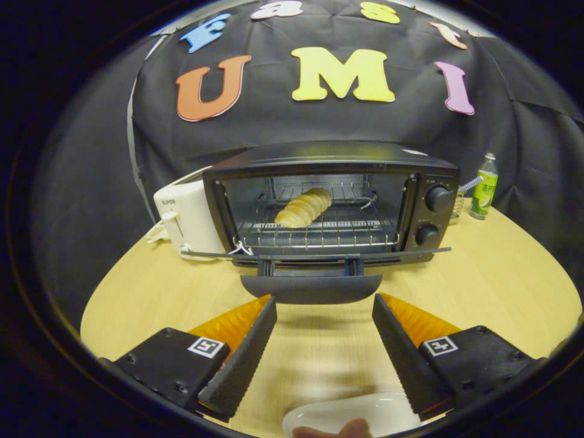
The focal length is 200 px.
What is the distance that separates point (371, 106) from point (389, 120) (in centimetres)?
8.1

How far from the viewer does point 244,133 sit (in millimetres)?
582

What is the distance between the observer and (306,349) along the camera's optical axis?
0.586 ft

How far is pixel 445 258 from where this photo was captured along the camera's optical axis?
10.53 inches

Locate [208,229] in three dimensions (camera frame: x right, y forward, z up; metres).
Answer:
(-0.146, 0.319, -0.019)

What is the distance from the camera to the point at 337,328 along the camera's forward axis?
20.3 centimetres

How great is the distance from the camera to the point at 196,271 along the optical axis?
329 millimetres

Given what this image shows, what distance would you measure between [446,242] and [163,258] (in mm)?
622

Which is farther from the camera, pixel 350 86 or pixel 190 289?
pixel 350 86

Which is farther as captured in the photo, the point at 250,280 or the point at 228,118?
the point at 228,118

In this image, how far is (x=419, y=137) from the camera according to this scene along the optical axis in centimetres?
51.9

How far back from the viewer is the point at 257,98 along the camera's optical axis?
530 mm

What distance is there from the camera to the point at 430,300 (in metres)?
0.203

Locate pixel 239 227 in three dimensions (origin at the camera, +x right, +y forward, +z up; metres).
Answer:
(-0.085, 0.311, -0.016)

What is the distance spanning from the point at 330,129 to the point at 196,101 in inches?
20.45

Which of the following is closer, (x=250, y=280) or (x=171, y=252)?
(x=250, y=280)

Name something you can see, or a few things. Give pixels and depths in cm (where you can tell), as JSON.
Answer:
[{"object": "table", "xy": [496, 286]}, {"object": "white toaster", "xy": [186, 225], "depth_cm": 30.8}, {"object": "bottle", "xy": [484, 186], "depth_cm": 30.7}, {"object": "oven", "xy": [329, 204]}]

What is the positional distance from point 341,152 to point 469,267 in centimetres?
32.4
